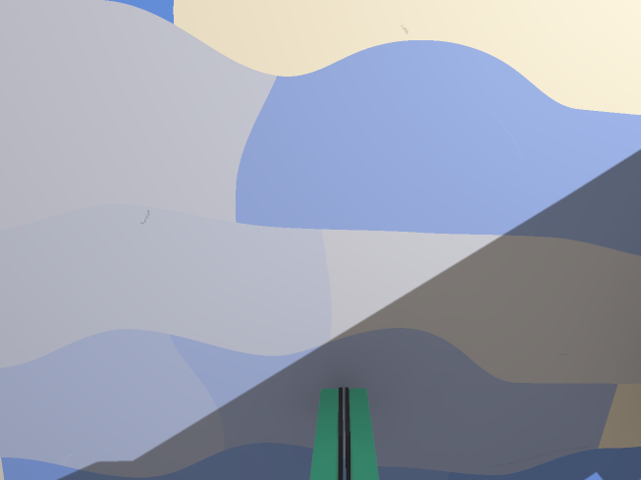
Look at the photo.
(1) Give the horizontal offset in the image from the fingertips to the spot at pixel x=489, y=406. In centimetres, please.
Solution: Right: 4.3 centimetres
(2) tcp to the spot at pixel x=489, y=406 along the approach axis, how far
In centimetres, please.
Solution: Around 0.8 centimetres
